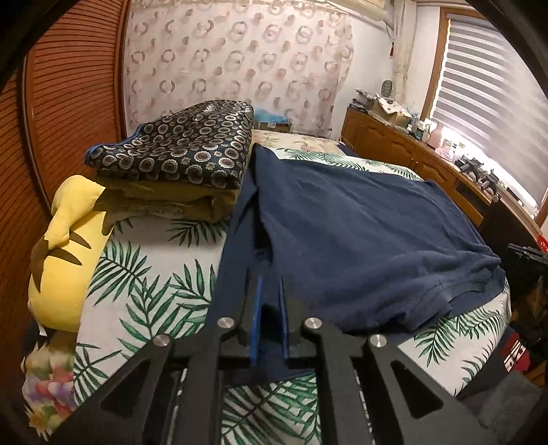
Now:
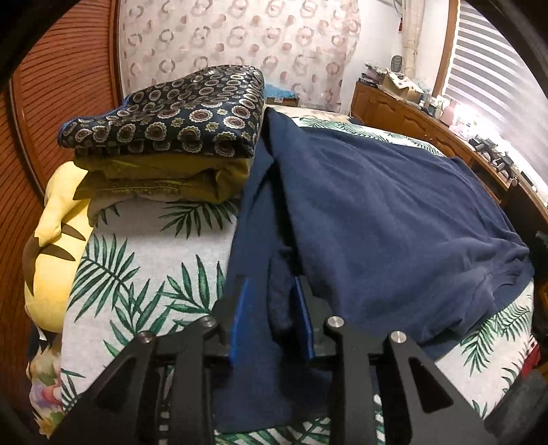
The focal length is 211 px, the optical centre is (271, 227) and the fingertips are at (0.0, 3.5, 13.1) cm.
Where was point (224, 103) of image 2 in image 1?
[219, 146]
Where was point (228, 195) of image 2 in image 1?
[221, 217]
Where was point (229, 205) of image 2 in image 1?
[221, 224]
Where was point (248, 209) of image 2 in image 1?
[234, 227]
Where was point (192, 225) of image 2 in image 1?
[193, 237]
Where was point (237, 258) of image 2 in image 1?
[225, 263]
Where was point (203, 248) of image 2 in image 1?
[200, 254]
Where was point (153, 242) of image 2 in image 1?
[161, 249]
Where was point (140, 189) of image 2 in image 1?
[153, 207]
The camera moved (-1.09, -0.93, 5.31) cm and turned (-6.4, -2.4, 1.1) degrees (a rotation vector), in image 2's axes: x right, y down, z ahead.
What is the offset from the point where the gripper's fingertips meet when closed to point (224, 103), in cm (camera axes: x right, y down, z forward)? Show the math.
Same point in image 1: (219, 146)
Lens distortion: too large to triangulate
Estimated depth: about 13.6 cm
Right of the camera: about -3.6 cm
Down from the camera: about -9.3 cm
Offset = (right, down, depth) - fingertips = (-3.6, -9.3, 13.6) - (0.0, 3.5, 13.1) = (-3.6, -12.8, 0.5) cm
Between the fingers? no
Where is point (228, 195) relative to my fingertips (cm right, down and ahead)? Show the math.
Same point in image 1: (221, 217)
Lens distortion: small
Without the rotation = (221, 217) rotated by (6.4, 2.4, -1.1) degrees = (229, 194)
Shift in x = 229 - 228 = 1 px, too small to triangulate
Estimated depth: about 16.6 cm
Right of the camera = (x - centre x) * depth / focal length = (228 - 271) * 16.6 / 211 = -3.4 cm
Down from the camera = (y - centre y) * depth / focal length = (195 - 227) * 16.6 / 211 = -2.5 cm
Offset = (right, down, depth) - fingertips = (-3.4, -2.5, 16.6) - (0.0, 3.5, 13.1) = (-3.4, -6.0, 3.5) cm
Between the fingers? no
